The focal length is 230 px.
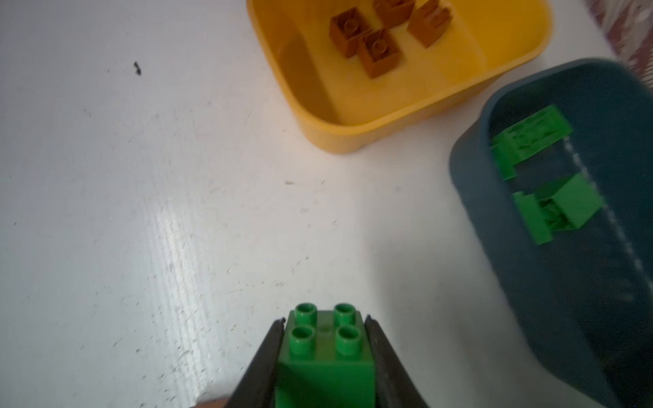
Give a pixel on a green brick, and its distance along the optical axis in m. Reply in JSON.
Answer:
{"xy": [324, 357], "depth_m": 0.072}

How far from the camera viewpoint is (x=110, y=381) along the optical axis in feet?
0.590

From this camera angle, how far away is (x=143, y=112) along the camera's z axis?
0.225m

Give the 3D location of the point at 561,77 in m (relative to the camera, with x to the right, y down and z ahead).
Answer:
(0.197, -0.096, 0.191)

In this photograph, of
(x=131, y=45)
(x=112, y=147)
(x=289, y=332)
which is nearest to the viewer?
(x=289, y=332)

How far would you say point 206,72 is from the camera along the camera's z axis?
0.238m

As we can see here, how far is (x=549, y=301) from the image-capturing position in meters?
0.156

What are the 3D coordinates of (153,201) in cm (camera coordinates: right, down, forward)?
(-15.7, 0.1, 20.9)

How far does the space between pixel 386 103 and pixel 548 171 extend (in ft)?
0.585

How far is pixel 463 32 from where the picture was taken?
0.259m

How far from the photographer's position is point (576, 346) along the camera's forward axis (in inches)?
5.78

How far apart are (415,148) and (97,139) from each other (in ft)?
1.013

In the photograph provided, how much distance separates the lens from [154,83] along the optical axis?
232mm

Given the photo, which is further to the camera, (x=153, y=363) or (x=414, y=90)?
(x=414, y=90)

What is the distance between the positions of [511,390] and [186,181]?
0.335 m

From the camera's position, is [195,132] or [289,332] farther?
[195,132]

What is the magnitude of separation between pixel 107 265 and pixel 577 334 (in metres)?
0.351

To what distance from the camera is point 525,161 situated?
0.235 m
